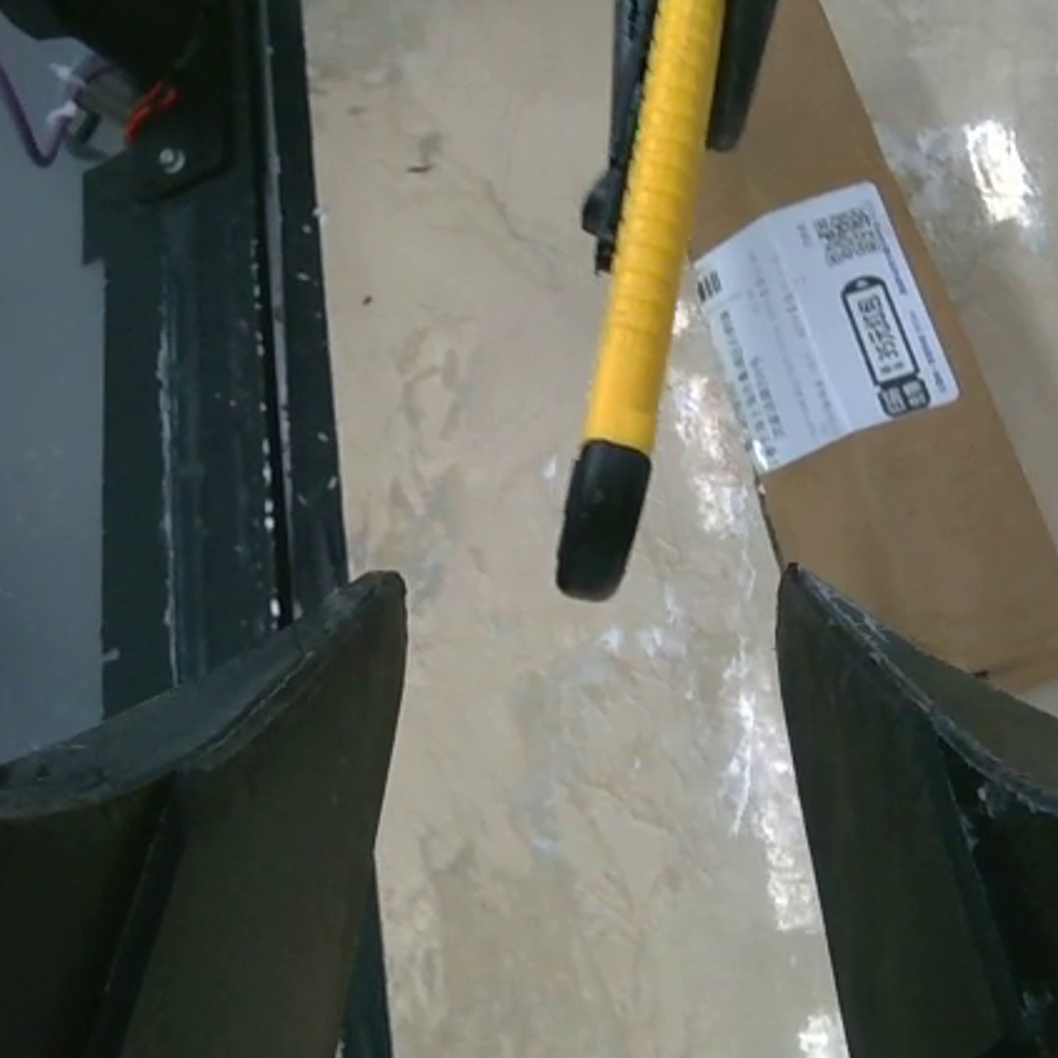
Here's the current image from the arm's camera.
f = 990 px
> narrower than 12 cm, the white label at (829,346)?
yes
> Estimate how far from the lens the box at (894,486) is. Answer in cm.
26.9
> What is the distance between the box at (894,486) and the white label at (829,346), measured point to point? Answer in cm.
4.6
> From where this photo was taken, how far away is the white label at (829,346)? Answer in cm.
28.5
